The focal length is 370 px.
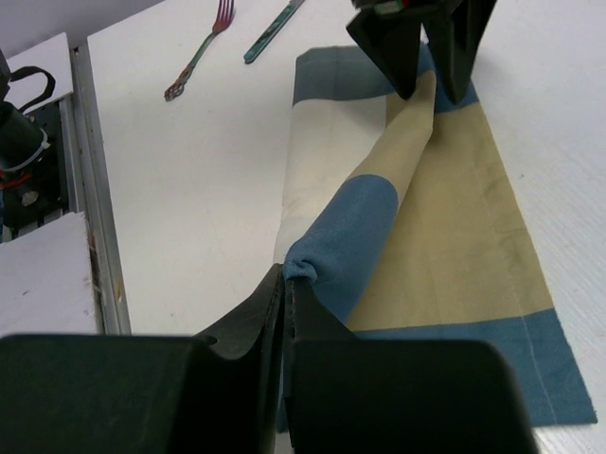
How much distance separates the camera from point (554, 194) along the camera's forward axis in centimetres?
28.1

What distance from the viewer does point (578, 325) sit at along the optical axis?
23.2cm

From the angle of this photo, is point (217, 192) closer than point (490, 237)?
No

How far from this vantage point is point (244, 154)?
1.247 ft

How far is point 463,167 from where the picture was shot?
309 mm

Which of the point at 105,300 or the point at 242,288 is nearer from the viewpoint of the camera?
the point at 242,288

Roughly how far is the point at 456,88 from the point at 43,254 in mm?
407

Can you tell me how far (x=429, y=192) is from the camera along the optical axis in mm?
306

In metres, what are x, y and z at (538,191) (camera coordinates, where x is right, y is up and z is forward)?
(0.182, 0.032, 0.285)

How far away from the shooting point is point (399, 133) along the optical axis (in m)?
0.269

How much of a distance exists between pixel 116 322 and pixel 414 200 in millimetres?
269

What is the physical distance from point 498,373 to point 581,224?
0.972ft

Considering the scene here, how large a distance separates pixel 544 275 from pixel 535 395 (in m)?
0.081

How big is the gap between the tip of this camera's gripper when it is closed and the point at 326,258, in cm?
1.7

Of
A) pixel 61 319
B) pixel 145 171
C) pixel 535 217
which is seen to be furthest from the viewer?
pixel 145 171

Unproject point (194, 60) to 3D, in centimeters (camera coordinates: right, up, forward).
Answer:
(-14.5, 23.1, 49.2)

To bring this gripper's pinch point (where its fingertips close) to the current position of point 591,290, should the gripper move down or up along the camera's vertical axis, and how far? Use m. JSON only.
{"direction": "down", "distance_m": 0.022}

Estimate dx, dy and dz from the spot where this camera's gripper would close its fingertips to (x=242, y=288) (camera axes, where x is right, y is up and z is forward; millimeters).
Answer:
(-43, -28, 152)

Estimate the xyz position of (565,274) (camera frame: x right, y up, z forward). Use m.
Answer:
(0.179, -0.029, 0.250)

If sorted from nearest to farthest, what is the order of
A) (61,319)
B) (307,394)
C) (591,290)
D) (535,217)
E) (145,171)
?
(307,394)
(591,290)
(535,217)
(61,319)
(145,171)

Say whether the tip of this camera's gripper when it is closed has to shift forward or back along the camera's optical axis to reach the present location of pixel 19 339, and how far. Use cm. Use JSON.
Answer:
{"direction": "back", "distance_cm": 11.5}

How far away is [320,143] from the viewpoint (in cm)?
35.9

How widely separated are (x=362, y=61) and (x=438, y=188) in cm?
18.2

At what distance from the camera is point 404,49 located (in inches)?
12.01

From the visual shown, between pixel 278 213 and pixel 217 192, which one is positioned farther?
pixel 217 192

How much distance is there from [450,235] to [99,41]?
24.39 inches

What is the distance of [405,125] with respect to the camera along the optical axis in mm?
280
